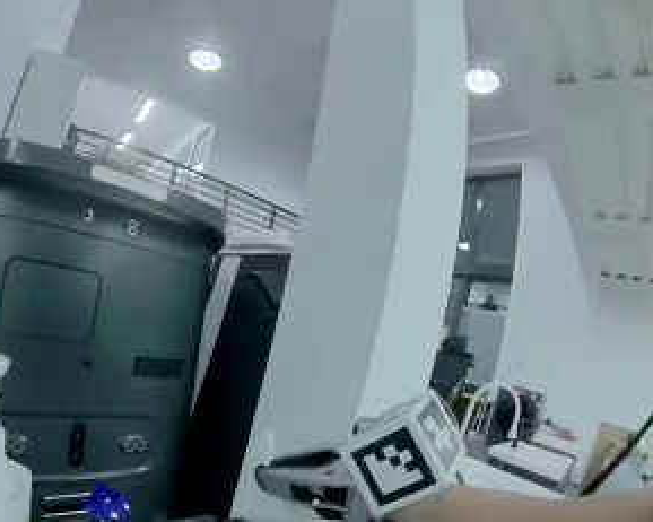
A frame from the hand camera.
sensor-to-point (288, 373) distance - 2.0 feet
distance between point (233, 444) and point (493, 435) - 15.1 feet
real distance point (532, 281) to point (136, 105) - 22.6 feet
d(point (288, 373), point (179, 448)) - 1.0 feet
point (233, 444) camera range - 2.7 feet
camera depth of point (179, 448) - 2.0 feet
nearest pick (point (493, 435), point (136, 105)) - point (493, 435)
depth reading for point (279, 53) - 15.6 feet
